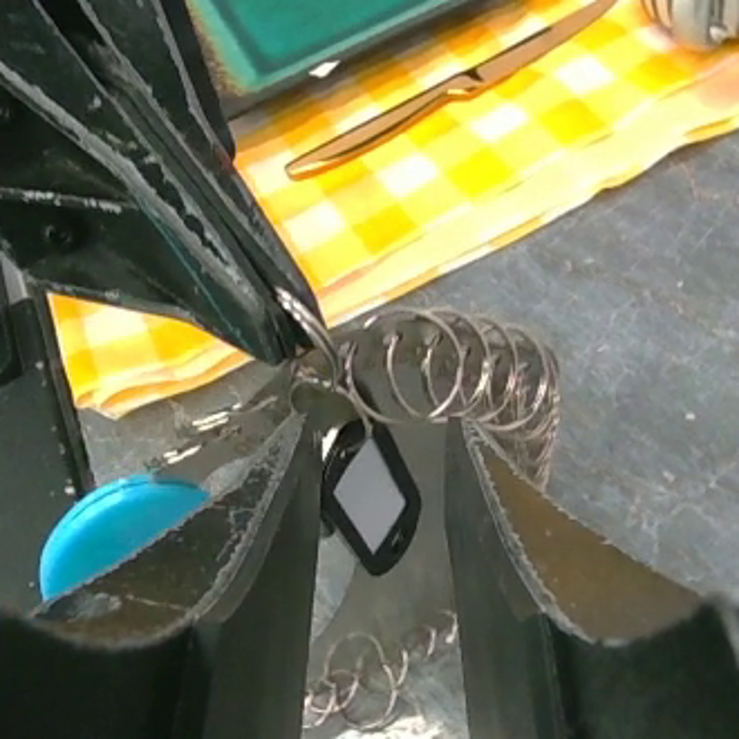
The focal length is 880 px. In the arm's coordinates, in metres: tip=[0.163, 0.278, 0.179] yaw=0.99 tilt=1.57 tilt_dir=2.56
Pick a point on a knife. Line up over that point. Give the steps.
Knife: at (540, 43)
Where the gripper would land: (418, 522)
Error right in the image ≈ 0.054 m
Error up in the image ≈ 0.332 m
Image right, in the arm's axes = (cos(yaw), sin(yaw)) = (cos(0.99), sin(0.99)) = (0.549, 0.836)
Image up, in the arm's axes = (-sin(yaw), cos(yaw)) = (-0.836, 0.549)
Move = error right · image right + error up · image up = 0.054 · (0.549, 0.836) + 0.332 · (-0.836, 0.549) = (-0.248, 0.227) m
Goal = tip + move = (0.163, 0.278) + (-0.248, 0.227) = (-0.085, 0.505) m
Length of the move = √((-0.248)² + 0.227²) = 0.336 m
Lined up to begin with (within 0.02 m)? 0.336 ≥ 0.02, so no
